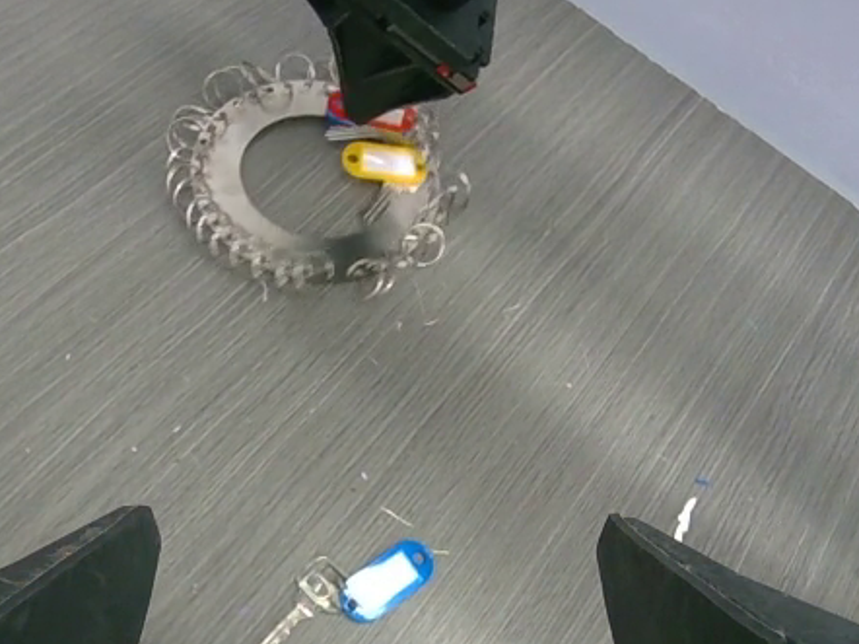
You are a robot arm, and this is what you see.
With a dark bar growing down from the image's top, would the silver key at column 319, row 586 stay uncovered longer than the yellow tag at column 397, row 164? Yes
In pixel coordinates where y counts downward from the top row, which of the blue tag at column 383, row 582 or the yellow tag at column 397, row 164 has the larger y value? The blue tag
